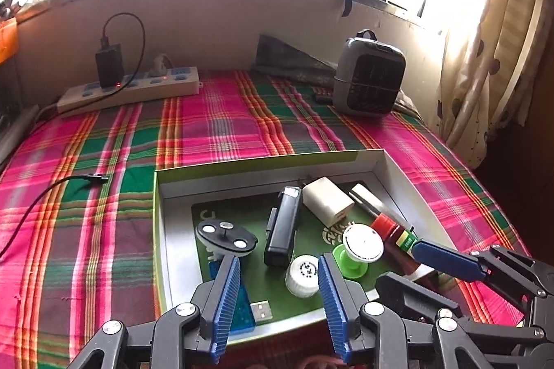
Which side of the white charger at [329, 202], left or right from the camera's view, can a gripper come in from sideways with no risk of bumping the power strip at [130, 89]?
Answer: right
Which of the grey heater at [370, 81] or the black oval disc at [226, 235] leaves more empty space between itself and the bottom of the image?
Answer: the grey heater
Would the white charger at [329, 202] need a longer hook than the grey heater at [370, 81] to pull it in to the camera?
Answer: no
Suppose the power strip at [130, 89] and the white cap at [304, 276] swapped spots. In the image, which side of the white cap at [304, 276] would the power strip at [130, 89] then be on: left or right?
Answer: right
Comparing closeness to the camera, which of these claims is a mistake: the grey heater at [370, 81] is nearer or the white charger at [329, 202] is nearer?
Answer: the grey heater is nearer
